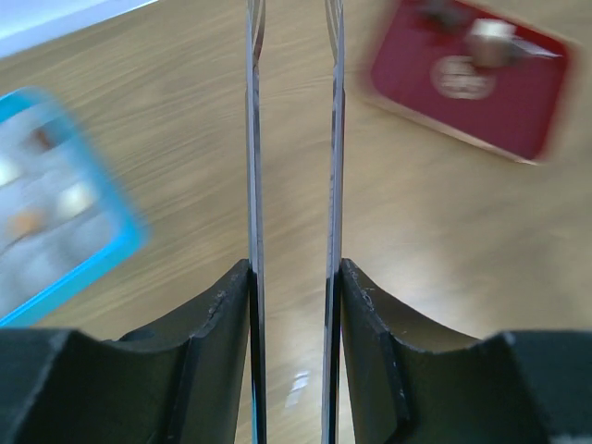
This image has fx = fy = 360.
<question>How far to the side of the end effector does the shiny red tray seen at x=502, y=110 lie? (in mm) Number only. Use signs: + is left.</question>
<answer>-242</answer>
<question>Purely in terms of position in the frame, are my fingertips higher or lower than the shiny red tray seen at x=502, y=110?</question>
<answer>Lower.</answer>
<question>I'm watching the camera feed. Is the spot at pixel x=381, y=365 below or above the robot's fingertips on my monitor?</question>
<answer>Below.</answer>
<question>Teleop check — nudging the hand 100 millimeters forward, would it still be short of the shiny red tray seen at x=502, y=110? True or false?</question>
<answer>True.</answer>
